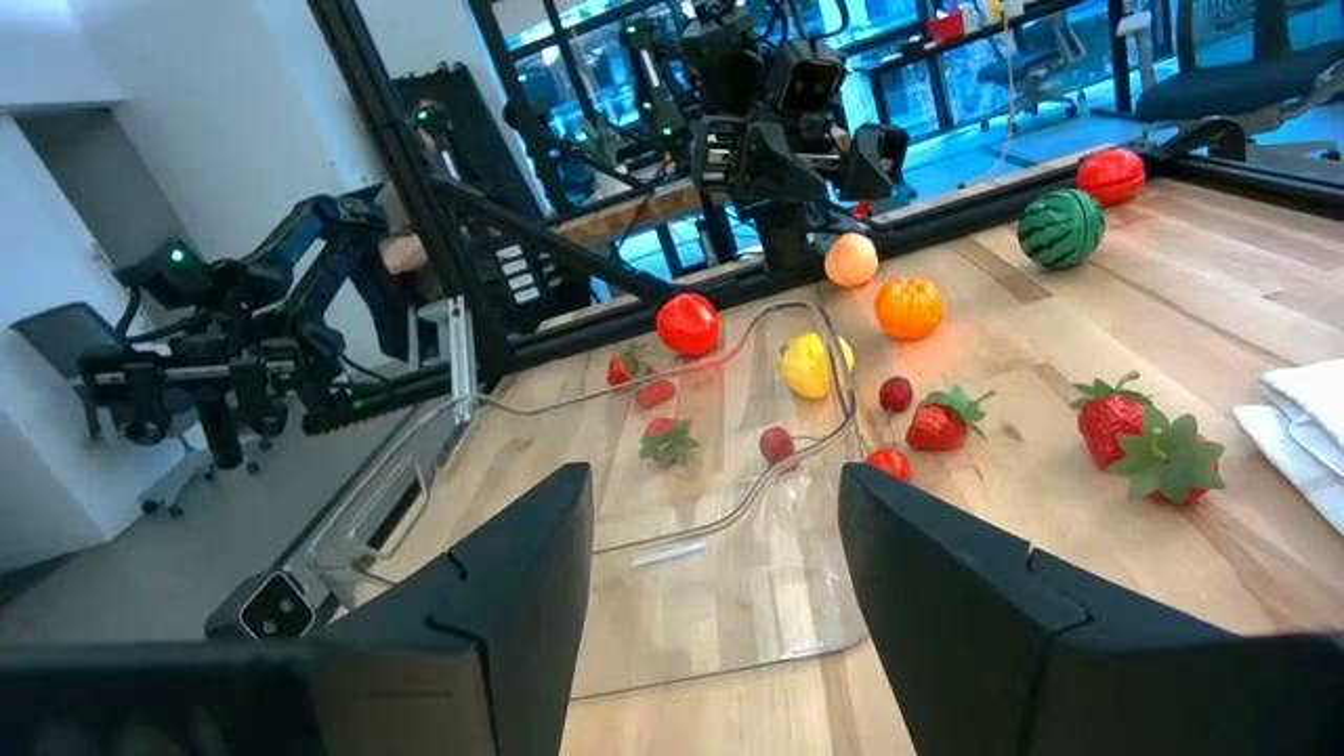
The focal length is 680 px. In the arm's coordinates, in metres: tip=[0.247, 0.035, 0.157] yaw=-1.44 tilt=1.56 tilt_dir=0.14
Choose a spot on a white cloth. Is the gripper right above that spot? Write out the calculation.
White cloth: at (1294, 423)
Where the gripper would land: below the picture
Gap right in the picture ≈ 0.225 m
Gap up in the picture ≈ 0.172 m
Picture right, in the arm's axes = (cos(yaw), sin(yaw)) = (cos(-1.44), sin(-1.44)) = (0.130, -0.991)
Picture up, in the arm's axes = (-sin(yaw), cos(yaw)) = (0.991, 0.130)
Move = gap right × picture right + gap up × picture up = 0.225 × (0.130, -0.991) + 0.172 × (0.991, 0.130) = (0.200, -0.201) m
New position = tip + move = (0.247, 0.035) + (0.200, -0.201) = (0.447, -0.166) m
Distance to move = √(0.200² + (-0.201)²) = 0.284 m
Lined up (within 0.02 m)? 0.284 ≥ 0.02, so no
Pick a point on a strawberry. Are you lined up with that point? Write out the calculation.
Strawberry: at (950, 412)
Where the gripper would land: below the picture
Gap right in the picture ≈ 0.108 m
Gap up in the picture ≈ 0.259 m
Picture right, in the arm's axes = (cos(yaw), sin(yaw)) = (cos(-1.44), sin(-1.44)) = (0.130, -0.991)
Picture up, in the arm's axes = (-sin(yaw), cos(yaw)) = (0.991, 0.130)
Move = gap right × picture right + gap up × picture up = 0.108 × (0.130, -0.991) + 0.259 × (0.991, 0.130) = (0.271, -0.073) m
New position = tip + move = (0.247, 0.035) + (0.271, -0.073) = (0.518, -0.038) m
Distance to move = √(0.271² + (-0.073)²) = 0.281 m
Lined up (within 0.02 m)? 0.281 ≥ 0.02, so no
